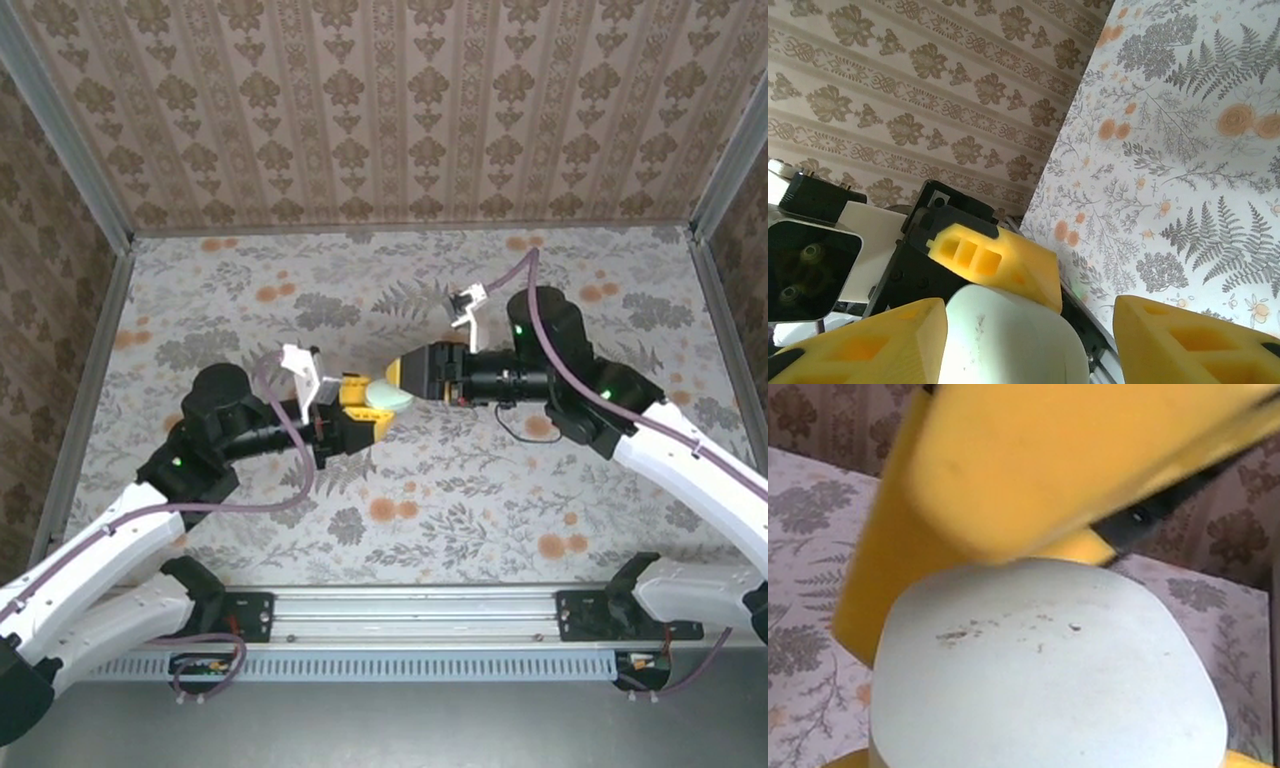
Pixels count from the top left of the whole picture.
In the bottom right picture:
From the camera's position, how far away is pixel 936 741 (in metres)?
0.068

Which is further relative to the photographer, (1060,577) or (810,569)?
(810,569)

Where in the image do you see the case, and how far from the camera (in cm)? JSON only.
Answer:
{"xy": [1049, 724], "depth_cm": 7.0}

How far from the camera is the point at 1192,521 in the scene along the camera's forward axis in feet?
2.490

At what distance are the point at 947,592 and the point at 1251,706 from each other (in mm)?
518

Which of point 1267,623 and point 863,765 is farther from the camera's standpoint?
point 1267,623

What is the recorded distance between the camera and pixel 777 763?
1.441 feet

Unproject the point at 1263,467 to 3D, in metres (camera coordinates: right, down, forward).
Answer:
(0.253, -0.114, 0.704)

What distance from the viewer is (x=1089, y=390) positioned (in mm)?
66

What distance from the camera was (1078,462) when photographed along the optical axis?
6.8 cm

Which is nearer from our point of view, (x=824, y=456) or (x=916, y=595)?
(x=916, y=595)

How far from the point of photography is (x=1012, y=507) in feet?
0.230

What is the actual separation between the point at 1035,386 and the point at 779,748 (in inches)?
17.16

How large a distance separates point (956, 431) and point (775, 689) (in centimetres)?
46.5

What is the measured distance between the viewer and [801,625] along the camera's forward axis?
0.551 meters

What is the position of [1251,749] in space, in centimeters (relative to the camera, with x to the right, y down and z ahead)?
(17.3, 13.2, 51.6)

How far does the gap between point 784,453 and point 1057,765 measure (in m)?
0.794

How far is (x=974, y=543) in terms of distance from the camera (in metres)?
0.072
